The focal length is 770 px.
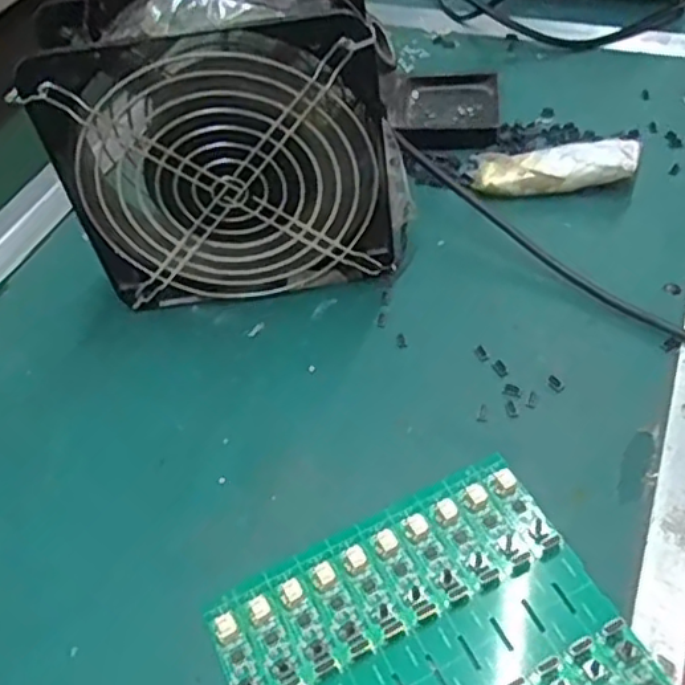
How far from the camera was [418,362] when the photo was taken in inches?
14.98

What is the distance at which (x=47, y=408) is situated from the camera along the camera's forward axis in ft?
1.27

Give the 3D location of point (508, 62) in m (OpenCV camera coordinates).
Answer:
(0.118, -0.199, 0.541)

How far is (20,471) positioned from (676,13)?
0.54 meters

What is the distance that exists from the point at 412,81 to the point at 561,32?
0.439 feet

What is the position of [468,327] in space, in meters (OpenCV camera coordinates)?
(0.064, -0.007, 0.389)

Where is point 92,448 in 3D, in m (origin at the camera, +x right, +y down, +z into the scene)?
(-0.119, 0.050, 0.368)

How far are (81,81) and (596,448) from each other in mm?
272

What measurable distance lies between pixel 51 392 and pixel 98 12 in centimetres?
18.3

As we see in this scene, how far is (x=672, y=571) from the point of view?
294 millimetres

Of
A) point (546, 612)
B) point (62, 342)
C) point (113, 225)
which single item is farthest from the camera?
point (62, 342)

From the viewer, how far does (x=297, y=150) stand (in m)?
0.35

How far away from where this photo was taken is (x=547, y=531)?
306 mm

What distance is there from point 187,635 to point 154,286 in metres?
0.19

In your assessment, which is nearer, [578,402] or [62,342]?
[578,402]

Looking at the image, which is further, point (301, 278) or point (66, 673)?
point (301, 278)

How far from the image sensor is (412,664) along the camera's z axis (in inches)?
11.16

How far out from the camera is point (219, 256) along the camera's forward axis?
0.40m

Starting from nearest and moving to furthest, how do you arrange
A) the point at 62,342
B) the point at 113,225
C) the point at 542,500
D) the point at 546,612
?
the point at 546,612 < the point at 542,500 < the point at 113,225 < the point at 62,342

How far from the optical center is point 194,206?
0.37 metres

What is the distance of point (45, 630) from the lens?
0.31 metres

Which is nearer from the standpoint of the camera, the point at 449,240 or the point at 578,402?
the point at 578,402

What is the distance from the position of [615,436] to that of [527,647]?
0.11 meters
